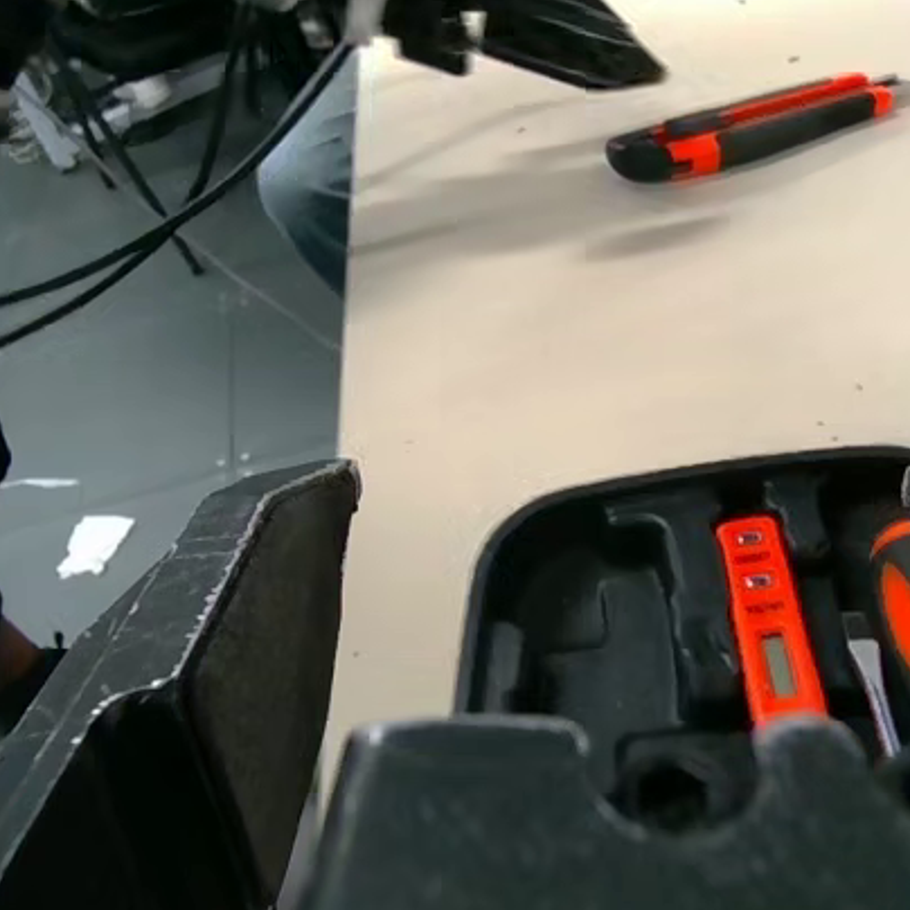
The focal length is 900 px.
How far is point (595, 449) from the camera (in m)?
0.294
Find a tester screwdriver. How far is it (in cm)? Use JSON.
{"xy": [766, 640], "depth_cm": 21.7}
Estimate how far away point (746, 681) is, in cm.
21.3
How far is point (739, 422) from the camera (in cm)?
29.3
